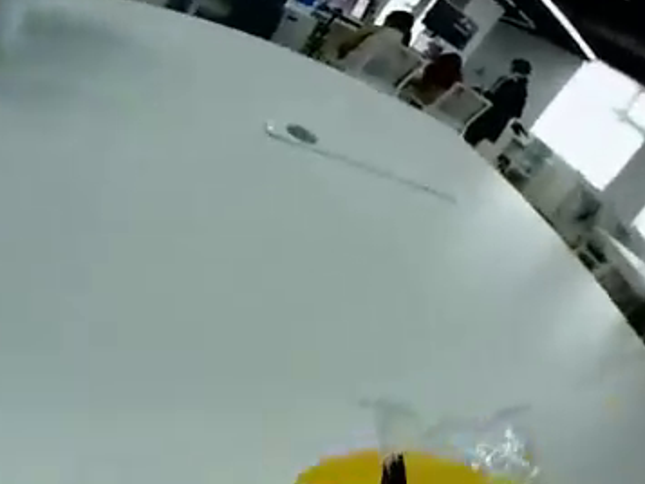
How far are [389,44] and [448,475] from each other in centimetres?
246.4

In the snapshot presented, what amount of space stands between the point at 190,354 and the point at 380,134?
1.719ft

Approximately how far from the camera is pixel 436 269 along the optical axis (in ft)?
1.126

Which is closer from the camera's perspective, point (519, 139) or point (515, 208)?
point (515, 208)

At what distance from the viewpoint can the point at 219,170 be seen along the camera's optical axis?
29.8 centimetres

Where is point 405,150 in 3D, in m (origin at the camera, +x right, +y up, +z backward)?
(0.134, 0.153, -0.613)

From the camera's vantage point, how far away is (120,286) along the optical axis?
174mm

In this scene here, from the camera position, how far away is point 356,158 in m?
0.466

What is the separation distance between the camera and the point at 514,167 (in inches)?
161.94

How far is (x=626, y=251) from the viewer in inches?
68.63

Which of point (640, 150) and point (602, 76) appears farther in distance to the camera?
point (602, 76)

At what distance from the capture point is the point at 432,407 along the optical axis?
0.207 m

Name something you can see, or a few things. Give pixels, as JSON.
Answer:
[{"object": "thin cable", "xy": [358, 165]}]

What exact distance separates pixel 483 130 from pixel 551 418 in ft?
11.468

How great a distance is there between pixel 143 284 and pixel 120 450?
0.088 m

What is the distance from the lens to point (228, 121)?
37.5 cm

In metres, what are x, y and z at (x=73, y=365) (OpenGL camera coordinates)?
(-0.109, -0.048, -0.131)

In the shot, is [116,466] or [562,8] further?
[562,8]
